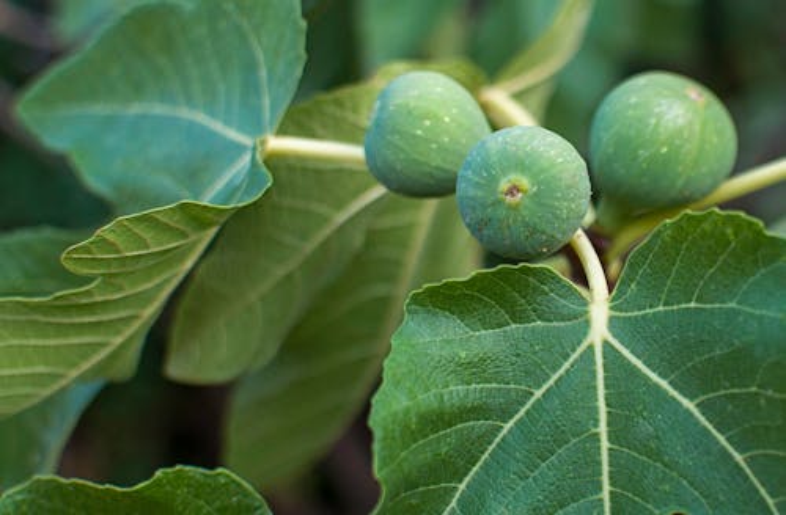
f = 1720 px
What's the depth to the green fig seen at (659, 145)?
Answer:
45.7 centimeters
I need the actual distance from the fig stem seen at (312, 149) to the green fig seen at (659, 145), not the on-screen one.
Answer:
9.5 centimeters
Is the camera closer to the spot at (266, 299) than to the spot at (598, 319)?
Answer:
nope
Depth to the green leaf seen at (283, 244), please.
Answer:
50.8 centimeters
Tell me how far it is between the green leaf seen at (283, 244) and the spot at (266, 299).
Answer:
1.9 centimeters
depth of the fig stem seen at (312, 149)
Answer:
47.6 centimeters
